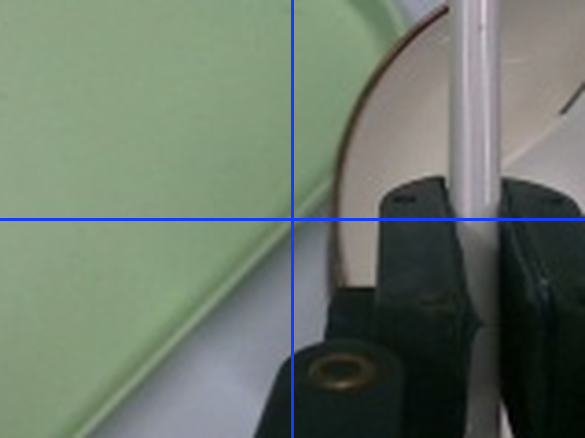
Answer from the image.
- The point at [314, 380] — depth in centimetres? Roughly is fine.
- 7 cm
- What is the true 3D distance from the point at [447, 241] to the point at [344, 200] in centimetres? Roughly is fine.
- 9 cm
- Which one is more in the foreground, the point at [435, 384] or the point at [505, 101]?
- the point at [435, 384]
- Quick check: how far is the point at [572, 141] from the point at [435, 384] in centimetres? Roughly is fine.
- 14 cm
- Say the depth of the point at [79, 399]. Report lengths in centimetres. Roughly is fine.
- 24 cm
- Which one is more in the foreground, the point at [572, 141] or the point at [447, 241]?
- the point at [447, 241]
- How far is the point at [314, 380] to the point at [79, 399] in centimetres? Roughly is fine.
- 19 cm
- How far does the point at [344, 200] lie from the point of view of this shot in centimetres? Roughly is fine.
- 18 cm
